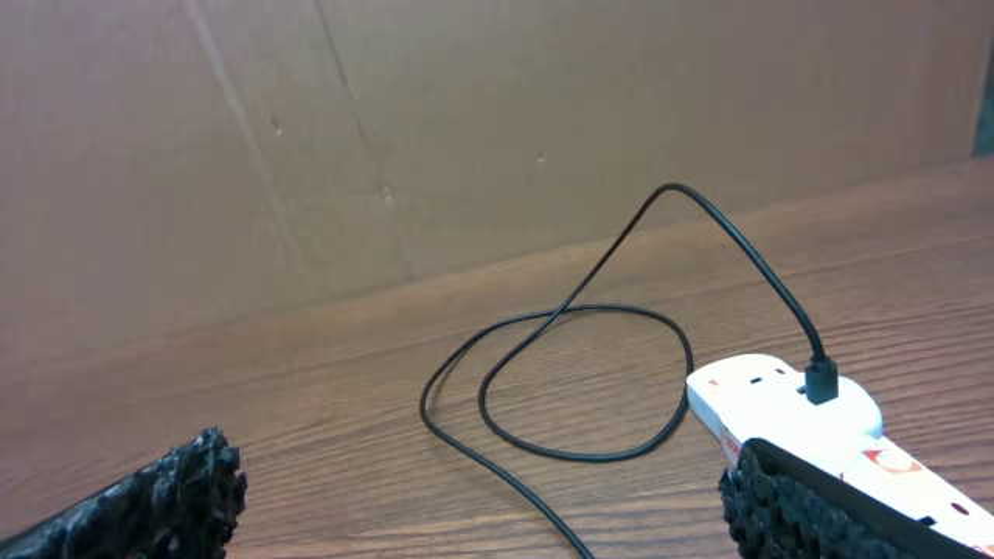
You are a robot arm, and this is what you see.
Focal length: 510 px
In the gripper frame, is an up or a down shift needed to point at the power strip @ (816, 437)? down
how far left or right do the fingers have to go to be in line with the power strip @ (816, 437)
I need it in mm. 149 mm to the right
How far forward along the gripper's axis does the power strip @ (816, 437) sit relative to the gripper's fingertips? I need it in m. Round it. 0.11 m
